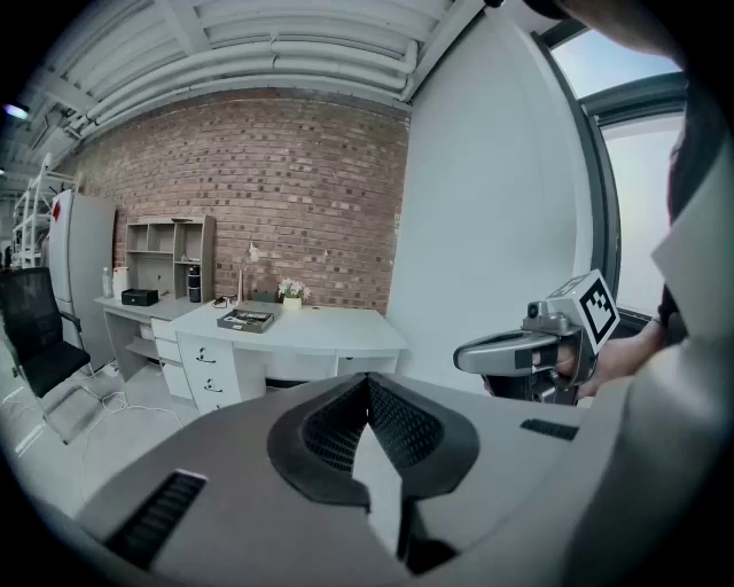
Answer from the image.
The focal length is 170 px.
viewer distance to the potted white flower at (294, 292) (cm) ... 108.8
